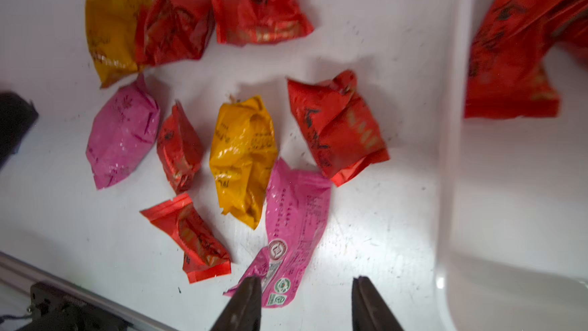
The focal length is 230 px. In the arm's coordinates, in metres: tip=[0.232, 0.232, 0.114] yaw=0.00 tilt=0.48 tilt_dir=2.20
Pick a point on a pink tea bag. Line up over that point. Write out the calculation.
Pink tea bag: pixel (298, 193)
Where the gripper would land: (351, 214)
Gap right in the picture: about -0.039 m
Gap up in the picture: about 0.020 m
Picture right, in the arm's axes = (cos(yaw), sin(yaw)) = (cos(0.00), sin(0.00)) = (1.000, 0.000)
Picture up, in the arm's axes = (-sin(yaw), cos(yaw)) = (0.000, 1.000)
Move = gap right * picture right + gap up * picture up = -0.039 * (1.000, 0.000) + 0.020 * (0.000, 1.000) = (-0.039, 0.020) m
Goal = tip + move = (0.232, 0.232) + (-0.039, 0.020) = (0.193, 0.252) m
Distance to move = sqrt((-0.039)^2 + 0.020^2) = 0.044 m
Lined up already (within 0.02 m)? 0.044 >= 0.02, so no
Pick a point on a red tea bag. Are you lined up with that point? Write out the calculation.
Red tea bag: pixel (179, 149)
Where the gripper would land: (351, 214)
Gap right in the picture: about -0.143 m
Gap up in the picture: about 0.053 m
Picture right, in the arm's axes = (cos(yaw), sin(yaw)) = (cos(0.00), sin(0.00)) = (1.000, 0.000)
Picture up, in the arm's axes = (-sin(yaw), cos(yaw)) = (0.000, 1.000)
Move = gap right * picture right + gap up * picture up = -0.143 * (1.000, 0.000) + 0.053 * (0.000, 1.000) = (-0.143, 0.053) m
Goal = tip + move = (0.232, 0.232) + (-0.143, 0.053) = (0.089, 0.285) m
Distance to move = sqrt((-0.143)^2 + 0.053^2) = 0.153 m
Lined up (within 0.02 m)? 0.153 >= 0.02, so no
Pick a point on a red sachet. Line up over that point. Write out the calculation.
Red sachet: pixel (338, 125)
Where the gripper would land: (351, 214)
Gap right in the picture: about -0.006 m
Gap up in the picture: about 0.070 m
Picture right, in the arm's axes = (cos(yaw), sin(yaw)) = (cos(0.00), sin(0.00)) = (1.000, 0.000)
Picture up, in the arm's axes = (-sin(yaw), cos(yaw)) = (0.000, 1.000)
Move = gap right * picture right + gap up * picture up = -0.006 * (1.000, 0.000) + 0.070 * (0.000, 1.000) = (-0.006, 0.070) m
Goal = tip + move = (0.232, 0.232) + (-0.006, 0.070) = (0.226, 0.302) m
Distance to move = sqrt((-0.006)^2 + 0.070^2) = 0.070 m
Lined up already (within 0.02 m)? 0.070 >= 0.02, so no
